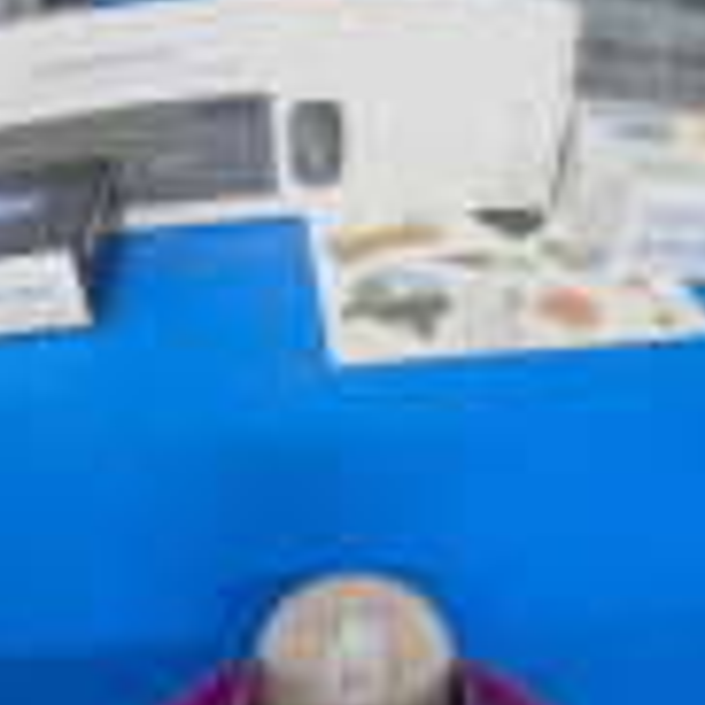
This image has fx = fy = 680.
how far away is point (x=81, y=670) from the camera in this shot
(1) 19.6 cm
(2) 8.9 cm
1
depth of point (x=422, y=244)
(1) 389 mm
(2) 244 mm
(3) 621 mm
1
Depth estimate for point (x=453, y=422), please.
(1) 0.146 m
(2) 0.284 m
2
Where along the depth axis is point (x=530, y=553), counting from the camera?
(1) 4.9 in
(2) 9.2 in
2
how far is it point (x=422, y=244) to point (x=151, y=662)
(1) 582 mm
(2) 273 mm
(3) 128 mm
2
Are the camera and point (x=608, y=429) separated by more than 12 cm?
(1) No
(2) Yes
2
